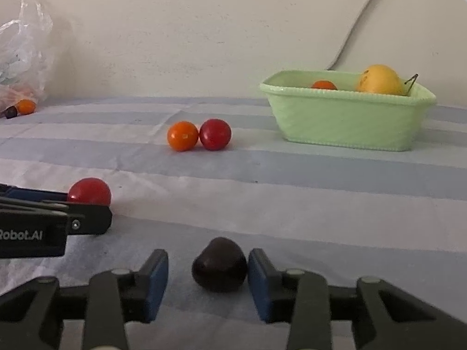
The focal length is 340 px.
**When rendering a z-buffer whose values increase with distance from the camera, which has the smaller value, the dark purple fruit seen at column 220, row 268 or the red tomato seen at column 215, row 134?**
The dark purple fruit

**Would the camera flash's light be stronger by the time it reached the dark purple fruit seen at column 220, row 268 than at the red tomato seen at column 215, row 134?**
Yes

